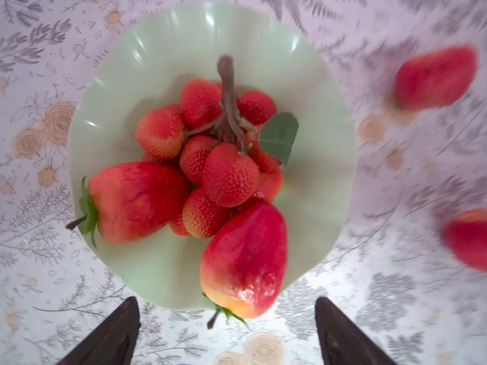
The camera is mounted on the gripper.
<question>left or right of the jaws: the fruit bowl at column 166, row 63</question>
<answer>left</answer>
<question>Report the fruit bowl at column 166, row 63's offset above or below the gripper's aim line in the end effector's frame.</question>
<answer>up 0.100 m</answer>
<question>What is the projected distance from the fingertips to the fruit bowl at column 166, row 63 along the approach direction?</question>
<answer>approx. 0.135 m</answer>
